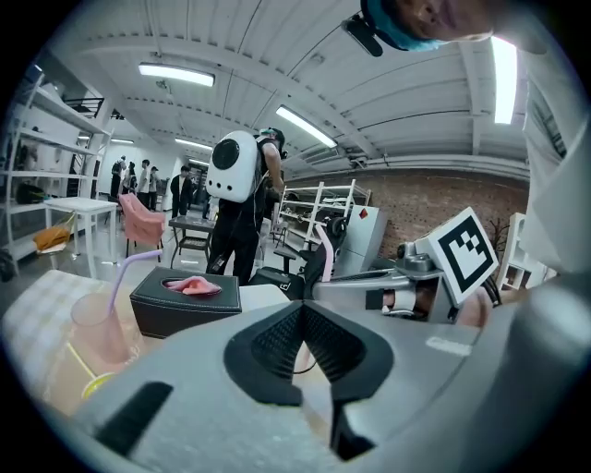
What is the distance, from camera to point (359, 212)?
2.422 metres

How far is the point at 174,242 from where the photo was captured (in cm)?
217.6

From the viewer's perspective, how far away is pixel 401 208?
234.5 cm

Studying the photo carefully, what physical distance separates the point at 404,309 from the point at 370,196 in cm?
330.8

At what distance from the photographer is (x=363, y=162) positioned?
106.57 inches

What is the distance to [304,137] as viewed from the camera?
2955 mm

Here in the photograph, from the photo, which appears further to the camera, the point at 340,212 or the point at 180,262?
the point at 340,212

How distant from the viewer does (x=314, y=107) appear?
165.9 centimetres

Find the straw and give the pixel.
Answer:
[327,246]

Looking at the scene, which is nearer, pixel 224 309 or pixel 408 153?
pixel 224 309

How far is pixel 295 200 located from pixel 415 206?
3417mm

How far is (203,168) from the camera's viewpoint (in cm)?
482.6

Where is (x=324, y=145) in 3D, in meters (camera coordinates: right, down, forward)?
(0.585, -2.150, 3.003)

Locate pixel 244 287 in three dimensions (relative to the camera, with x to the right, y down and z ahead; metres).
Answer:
(-0.187, 0.177, 0.434)

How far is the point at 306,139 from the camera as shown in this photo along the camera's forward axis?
3.069 m

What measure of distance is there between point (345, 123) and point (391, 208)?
1.827 metres

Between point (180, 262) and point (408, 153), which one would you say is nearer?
point (180, 262)

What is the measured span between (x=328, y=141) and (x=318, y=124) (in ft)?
1.721
